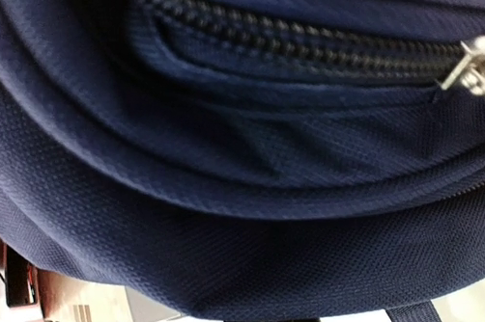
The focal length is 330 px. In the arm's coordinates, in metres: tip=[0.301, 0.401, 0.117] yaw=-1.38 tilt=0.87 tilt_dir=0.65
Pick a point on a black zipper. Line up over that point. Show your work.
Black zipper: at (332, 54)
Spot straight below the gripper: (289, 286)
Offset right in the image ≈ 0.031 m
Offset up in the image ≈ 0.049 m
Image right, in the arm's axes = (cos(yaw), sin(yaw)) = (cos(-1.38), sin(-1.38)) = (0.190, -0.982)
Image up, in the arm's axes = (-sin(yaw), cos(yaw)) = (0.982, 0.190)
Move = offset right * image right + offset up * image up = 0.031 * (0.190, -0.982) + 0.049 * (0.982, 0.190) = (0.054, -0.021) m
Target = tip + move = (0.301, 0.401) + (0.054, -0.021) = (0.355, 0.380) m
Distance to move = sqrt(0.054^2 + (-0.021)^2) = 0.058 m
Already lined up (within 0.02 m)? 0.058 >= 0.02, so no
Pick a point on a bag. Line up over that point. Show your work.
Bag: at (268, 104)
Spot straight below the gripper: (289, 286)
Offset right in the image ≈ 0.016 m, ignoring height (the point only appears left of the landing spot because of the viewpoint)
Offset up in the image ≈ 0.043 m
Image right, in the arm's axes = (cos(yaw), sin(yaw)) = (cos(-1.38), sin(-1.38)) = (0.190, -0.982)
Image up, in the arm's axes = (-sin(yaw), cos(yaw)) = (0.982, 0.190)
Move = offset right * image right + offset up * image up = 0.016 * (0.190, -0.982) + 0.043 * (0.982, 0.190) = (0.045, -0.008) m
Target = tip + move = (0.301, 0.401) + (0.045, -0.008) = (0.346, 0.393) m
Distance to move = sqrt(0.045^2 + (-0.008)^2) = 0.046 m
Already lined up (within 0.02 m)? 0.046 >= 0.02, so no
